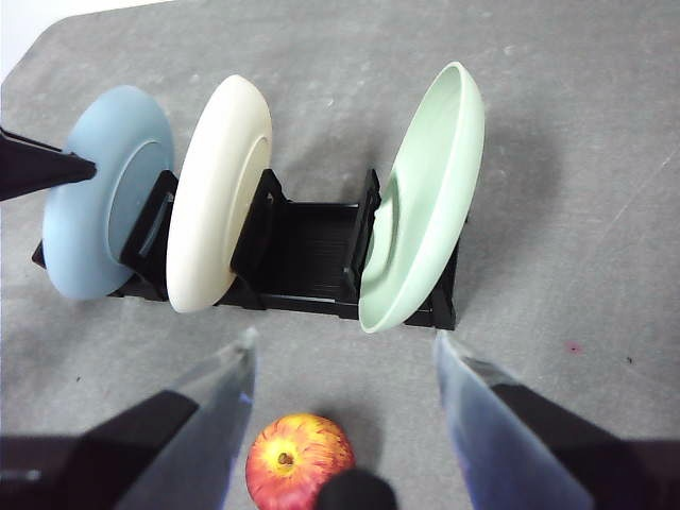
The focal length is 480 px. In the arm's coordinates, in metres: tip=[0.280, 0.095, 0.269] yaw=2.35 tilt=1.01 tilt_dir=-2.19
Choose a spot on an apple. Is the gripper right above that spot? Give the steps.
Apple: at (301, 451)
Where the gripper would land: (437, 497)
Gap right in the picture ~ -0.081 m
Gap up in the picture ~ 0.019 m
Picture right, in the arm's axes = (cos(yaw), sin(yaw)) = (cos(2.35), sin(2.35)) = (-0.703, 0.711)
Picture up, in the arm's axes = (-sin(yaw), cos(yaw)) = (-0.711, -0.703)
Move = gap right * picture right + gap up * picture up = -0.081 * (-0.703, 0.711) + 0.019 * (-0.711, -0.703) = (0.043, -0.071) m
Target = tip + move = (0.280, 0.095) + (0.043, -0.071) = (0.323, 0.024) m
Length of the move = sqrt(0.043**2 + (-0.071)**2) = 0.083 m
Lined up (within 0.02 m)? 0.083 >= 0.02, so no
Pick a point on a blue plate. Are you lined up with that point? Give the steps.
Blue plate: at (121, 133)
Where the gripper would land: (437, 497)
Gap right in the picture ~ -0.210 m
Gap up in the picture ~ 0.243 m
Picture right, in the arm's axes = (cos(yaw), sin(yaw)) = (cos(2.35), sin(2.35)) = (-0.703, 0.711)
Picture up, in the arm's axes = (-sin(yaw), cos(yaw)) = (-0.711, -0.703)
Move = gap right * picture right + gap up * picture up = -0.210 * (-0.703, 0.711) + 0.243 * (-0.711, -0.703) = (-0.025, -0.320) m
Target = tip + move = (0.280, 0.095) + (-0.025, -0.320) = (0.255, -0.225) m
Length of the move = sqrt((-0.025)**2 + (-0.320)**2) = 0.321 m
Lined up (within 0.02 m)? 0.321 >= 0.02, so no
